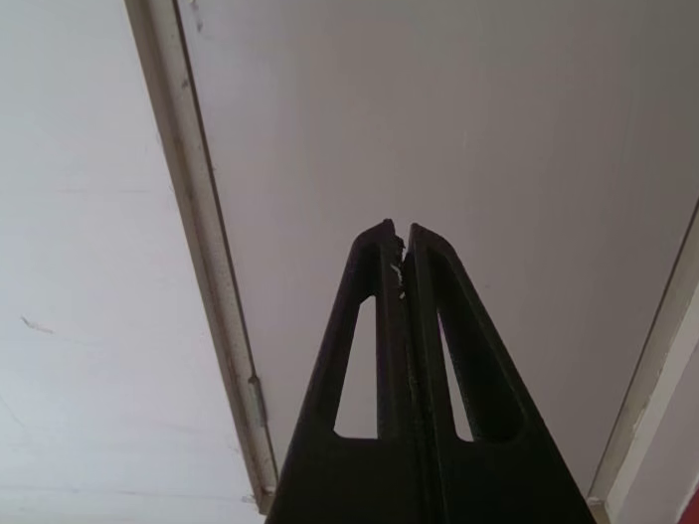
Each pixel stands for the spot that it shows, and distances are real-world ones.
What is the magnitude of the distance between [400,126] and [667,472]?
2.146ft

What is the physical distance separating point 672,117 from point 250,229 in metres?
0.44

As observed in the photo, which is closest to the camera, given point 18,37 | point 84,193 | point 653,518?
point 18,37

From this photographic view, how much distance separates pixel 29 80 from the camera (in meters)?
0.59

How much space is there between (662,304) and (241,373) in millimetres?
544

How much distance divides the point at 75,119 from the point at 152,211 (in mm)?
118

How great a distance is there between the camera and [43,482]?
41.31 inches

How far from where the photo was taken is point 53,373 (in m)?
0.86

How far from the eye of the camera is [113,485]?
1039 mm

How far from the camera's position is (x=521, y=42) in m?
0.58

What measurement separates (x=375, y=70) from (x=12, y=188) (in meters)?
0.40

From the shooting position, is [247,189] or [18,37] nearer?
[18,37]

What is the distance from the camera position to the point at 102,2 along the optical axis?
54.5cm

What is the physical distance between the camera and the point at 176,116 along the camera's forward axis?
2.117 ft

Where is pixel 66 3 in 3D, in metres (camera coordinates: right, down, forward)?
(-0.241, -0.220, 0.548)

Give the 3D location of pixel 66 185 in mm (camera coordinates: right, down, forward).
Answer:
(-294, -79, 666)

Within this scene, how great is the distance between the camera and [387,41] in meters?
0.58

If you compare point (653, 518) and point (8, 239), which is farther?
point (653, 518)

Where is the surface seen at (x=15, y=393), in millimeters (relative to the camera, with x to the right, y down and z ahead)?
(-470, 185, 898)

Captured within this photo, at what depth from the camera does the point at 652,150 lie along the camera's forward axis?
0.64 m

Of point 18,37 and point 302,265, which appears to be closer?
point 18,37

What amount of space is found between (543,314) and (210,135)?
1.440ft

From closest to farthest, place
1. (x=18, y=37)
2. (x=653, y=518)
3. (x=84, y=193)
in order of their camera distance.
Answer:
(x=18, y=37), (x=84, y=193), (x=653, y=518)
